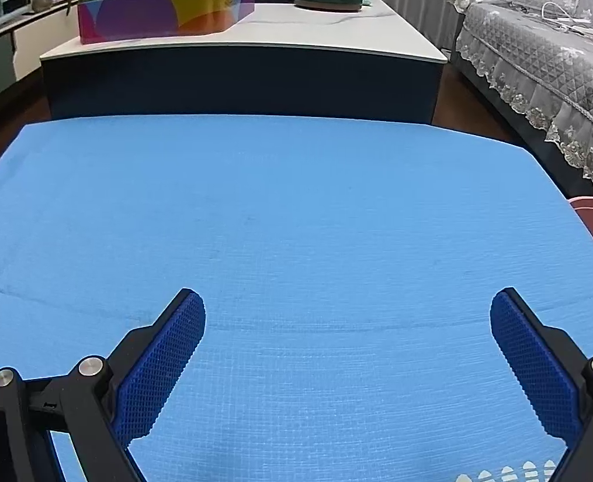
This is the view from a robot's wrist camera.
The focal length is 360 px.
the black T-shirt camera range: Not found.
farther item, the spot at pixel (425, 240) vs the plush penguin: No plush penguin visible.
cloth position in the image: (256, 230)
the spot at pixel (467, 259) z distance from camera: 0.272 metres.
Euclidean distance the colourful box at pixel (162, 7) to the spot at pixel (334, 346): 0.444 metres.
